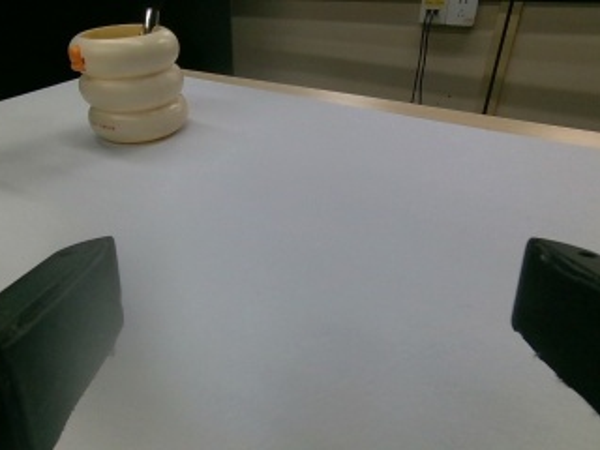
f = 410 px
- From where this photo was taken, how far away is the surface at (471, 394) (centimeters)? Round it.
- 18 cm, roughly.
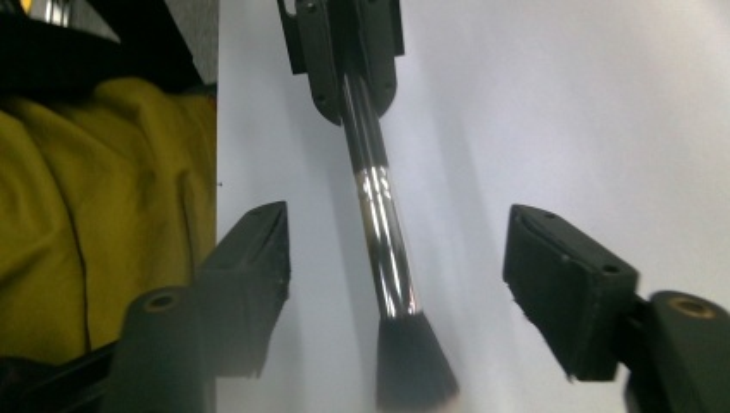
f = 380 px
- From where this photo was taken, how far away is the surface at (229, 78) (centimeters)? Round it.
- 21 cm, roughly.
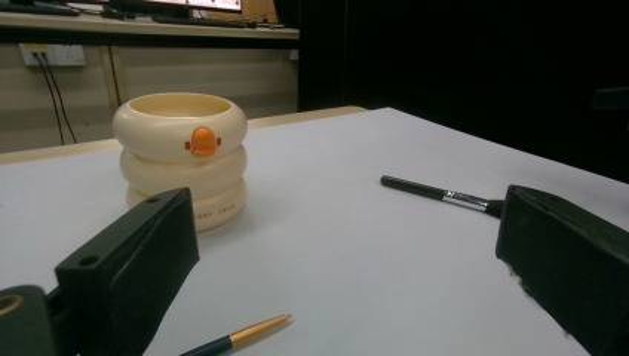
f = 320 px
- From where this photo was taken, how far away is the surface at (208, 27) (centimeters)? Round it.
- 142 cm, roughly.
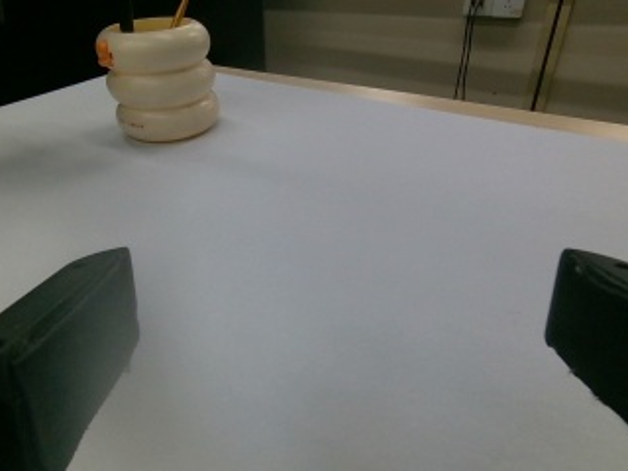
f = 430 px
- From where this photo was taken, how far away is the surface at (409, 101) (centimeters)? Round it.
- 54 cm, roughly.
